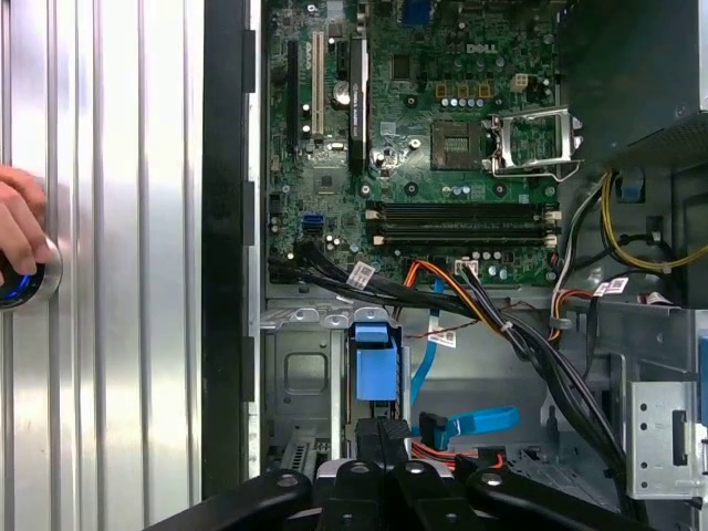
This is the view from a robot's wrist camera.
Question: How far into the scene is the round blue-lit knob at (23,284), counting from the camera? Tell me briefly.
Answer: In camera coordinates, the round blue-lit knob at (23,284) has a depth of 355 mm.

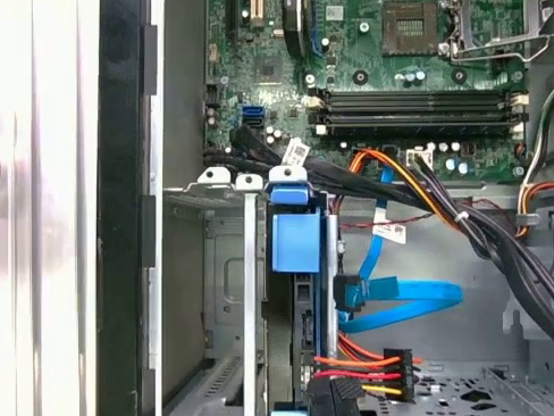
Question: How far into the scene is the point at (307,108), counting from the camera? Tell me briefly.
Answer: In camera coordinates, the point at (307,108) has a depth of 346 mm.

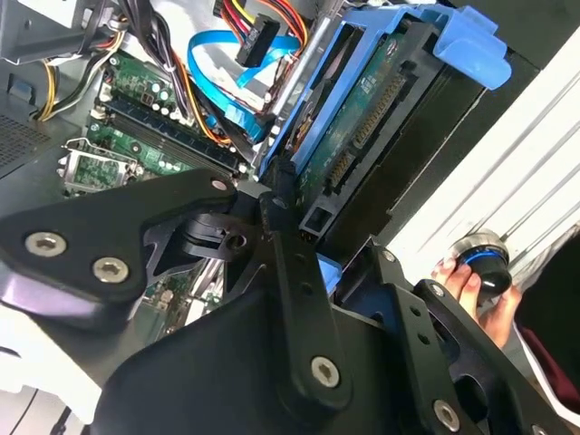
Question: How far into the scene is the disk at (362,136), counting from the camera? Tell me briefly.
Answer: In camera coordinates, the disk at (362,136) has a depth of 118 mm.

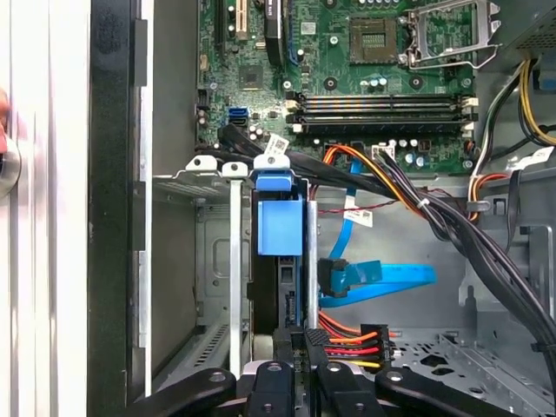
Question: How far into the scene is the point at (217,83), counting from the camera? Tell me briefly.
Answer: In camera coordinates, the point at (217,83) has a depth of 310 mm.

